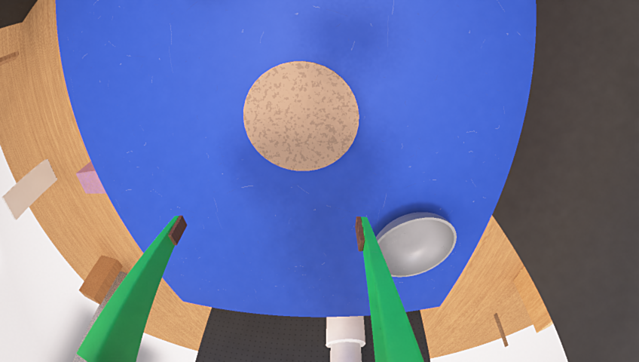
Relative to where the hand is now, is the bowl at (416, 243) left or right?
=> I'd say right.
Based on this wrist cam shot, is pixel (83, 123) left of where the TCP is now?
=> Yes.
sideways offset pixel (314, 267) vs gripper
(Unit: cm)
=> 2.1 centimeters right, roughly.
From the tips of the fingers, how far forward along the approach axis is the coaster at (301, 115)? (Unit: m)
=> Close to 0.101 meters.
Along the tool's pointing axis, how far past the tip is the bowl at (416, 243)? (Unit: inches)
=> 3.6 inches or so.
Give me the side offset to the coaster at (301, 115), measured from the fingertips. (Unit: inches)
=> My estimate is 0.5 inches right.
